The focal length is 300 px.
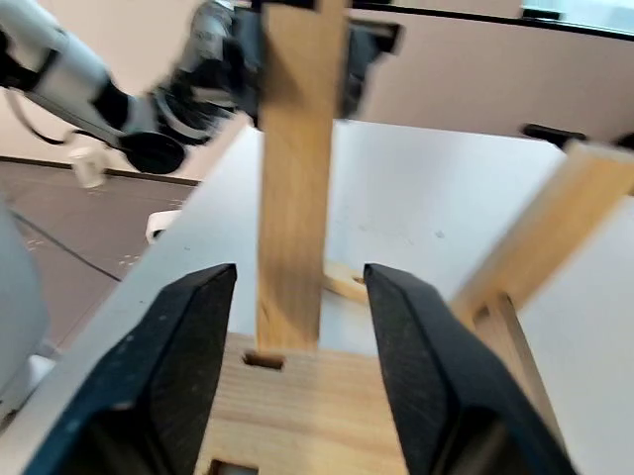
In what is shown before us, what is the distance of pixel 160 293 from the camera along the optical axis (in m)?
0.072

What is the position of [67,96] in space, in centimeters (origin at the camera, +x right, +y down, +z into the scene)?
(-23.2, -15.3, 28.7)

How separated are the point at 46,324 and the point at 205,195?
0.926ft

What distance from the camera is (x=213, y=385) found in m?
0.082

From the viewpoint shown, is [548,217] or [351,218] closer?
[548,217]

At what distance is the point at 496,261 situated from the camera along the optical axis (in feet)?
0.609

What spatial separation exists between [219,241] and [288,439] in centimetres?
27.1

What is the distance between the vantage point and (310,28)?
0.118m

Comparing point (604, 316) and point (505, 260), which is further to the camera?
point (604, 316)

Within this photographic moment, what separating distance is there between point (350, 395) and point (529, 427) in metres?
0.229

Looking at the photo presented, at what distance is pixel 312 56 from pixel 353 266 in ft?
0.980

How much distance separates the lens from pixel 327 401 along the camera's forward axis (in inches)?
9.91

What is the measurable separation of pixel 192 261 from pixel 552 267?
0.361 metres

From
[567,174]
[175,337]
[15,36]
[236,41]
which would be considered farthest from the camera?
[15,36]

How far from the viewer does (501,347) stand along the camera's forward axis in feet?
0.574

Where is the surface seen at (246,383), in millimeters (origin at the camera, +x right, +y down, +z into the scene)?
(-54, 110, 258)

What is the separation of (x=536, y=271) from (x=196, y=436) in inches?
7.95

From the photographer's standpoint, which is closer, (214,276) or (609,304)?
(214,276)

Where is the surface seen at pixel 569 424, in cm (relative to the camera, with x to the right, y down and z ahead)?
(23.6, 15.3, 26.9)

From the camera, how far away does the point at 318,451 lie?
225 millimetres

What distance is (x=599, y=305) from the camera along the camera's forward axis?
0.377 metres

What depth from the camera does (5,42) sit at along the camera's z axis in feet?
0.765

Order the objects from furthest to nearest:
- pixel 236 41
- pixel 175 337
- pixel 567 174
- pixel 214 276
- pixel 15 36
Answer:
pixel 15 36 > pixel 567 174 > pixel 236 41 > pixel 214 276 > pixel 175 337
